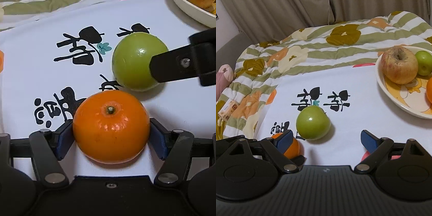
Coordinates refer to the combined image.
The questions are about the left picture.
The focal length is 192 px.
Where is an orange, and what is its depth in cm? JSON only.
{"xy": [111, 126], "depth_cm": 12.0}
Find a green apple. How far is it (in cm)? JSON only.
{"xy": [135, 60], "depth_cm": 16.0}
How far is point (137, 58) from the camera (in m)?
0.160
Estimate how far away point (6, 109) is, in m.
0.177
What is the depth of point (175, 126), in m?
0.166
